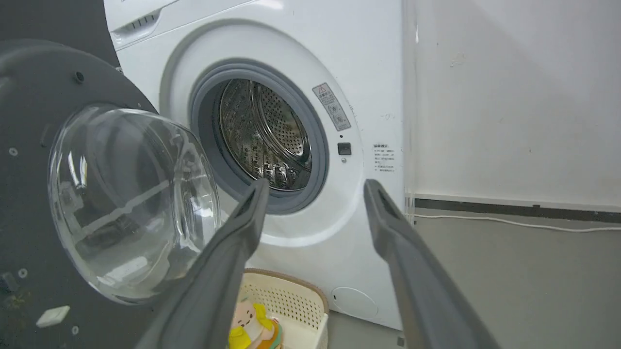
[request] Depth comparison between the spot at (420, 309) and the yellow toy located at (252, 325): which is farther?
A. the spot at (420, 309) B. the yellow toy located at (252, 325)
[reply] B.
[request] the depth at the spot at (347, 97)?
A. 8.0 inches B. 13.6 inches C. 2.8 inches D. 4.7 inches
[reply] B.
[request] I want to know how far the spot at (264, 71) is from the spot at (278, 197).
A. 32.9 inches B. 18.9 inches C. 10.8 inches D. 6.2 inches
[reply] C.
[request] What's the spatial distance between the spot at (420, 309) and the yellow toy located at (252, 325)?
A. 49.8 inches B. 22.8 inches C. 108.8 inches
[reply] B.
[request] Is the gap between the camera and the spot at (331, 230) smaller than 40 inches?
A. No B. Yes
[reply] B.
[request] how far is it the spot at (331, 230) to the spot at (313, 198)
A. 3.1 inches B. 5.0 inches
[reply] A.
